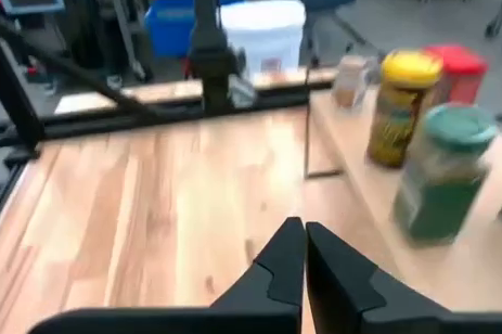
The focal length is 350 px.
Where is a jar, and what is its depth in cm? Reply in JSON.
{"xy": [445, 171], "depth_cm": 23.3}
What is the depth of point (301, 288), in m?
0.065
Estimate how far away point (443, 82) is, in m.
0.369
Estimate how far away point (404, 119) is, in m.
0.318
